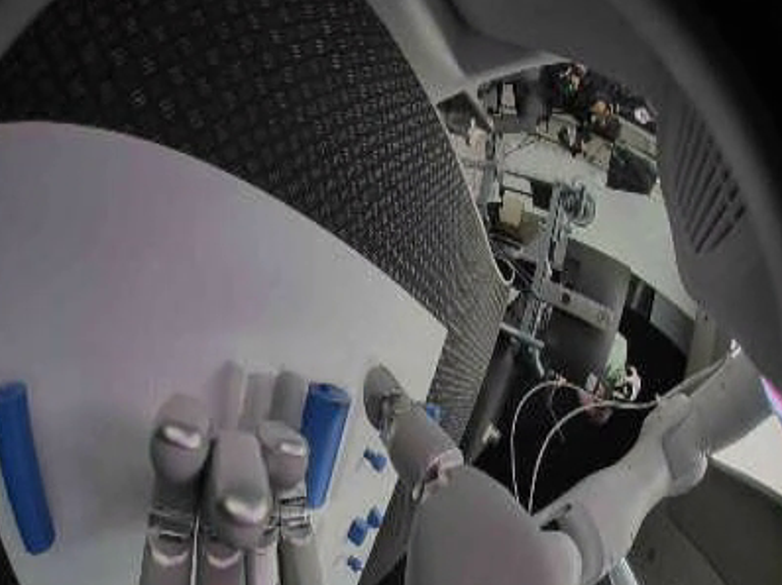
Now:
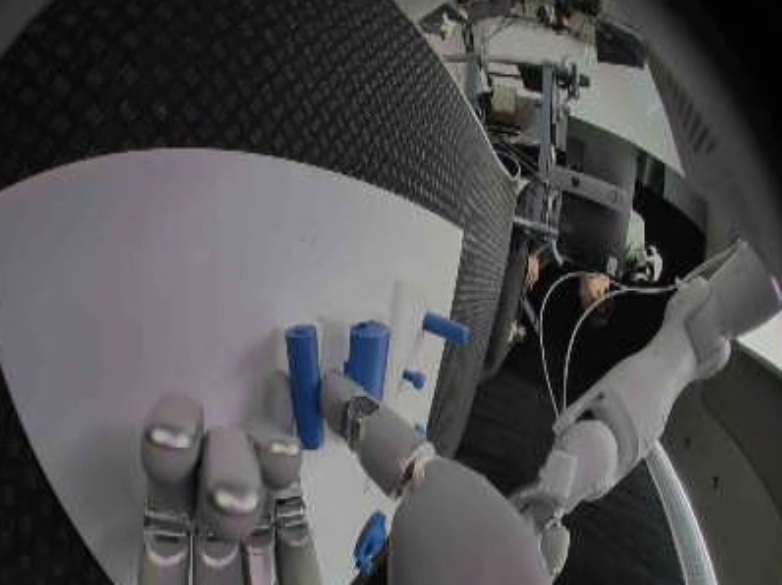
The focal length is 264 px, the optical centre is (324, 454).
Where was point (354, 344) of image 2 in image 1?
[311, 403]
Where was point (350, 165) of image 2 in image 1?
[343, 224]
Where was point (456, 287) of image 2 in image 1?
[434, 379]
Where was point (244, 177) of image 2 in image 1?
[231, 204]
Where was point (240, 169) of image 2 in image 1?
[229, 195]
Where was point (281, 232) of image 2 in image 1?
[258, 270]
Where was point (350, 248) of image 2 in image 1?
[328, 308]
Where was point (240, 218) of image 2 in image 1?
[218, 243]
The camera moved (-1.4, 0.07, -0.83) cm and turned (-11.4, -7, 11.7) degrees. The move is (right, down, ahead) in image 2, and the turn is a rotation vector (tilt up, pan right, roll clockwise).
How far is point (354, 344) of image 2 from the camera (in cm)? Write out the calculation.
Match in image 1: (311, 403)
Lens distortion: too large to triangulate
Estimated depth ≈ 14.7 cm
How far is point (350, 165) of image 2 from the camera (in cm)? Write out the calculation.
Match in image 1: (343, 224)
Lens distortion: too large to triangulate
Estimated depth ≈ 11.8 cm
